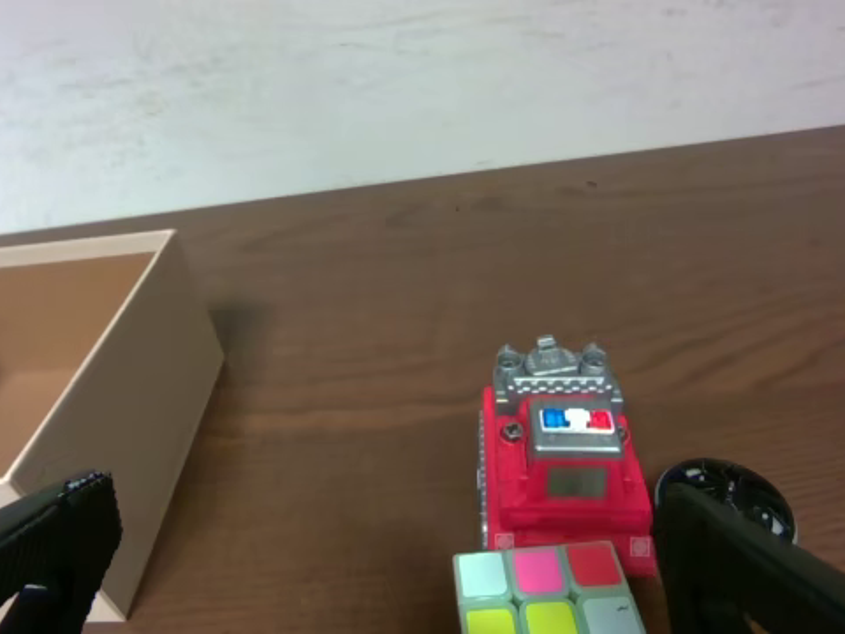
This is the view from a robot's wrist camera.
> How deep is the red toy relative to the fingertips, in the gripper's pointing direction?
9.9 cm.
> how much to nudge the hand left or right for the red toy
Right 7.0 cm.
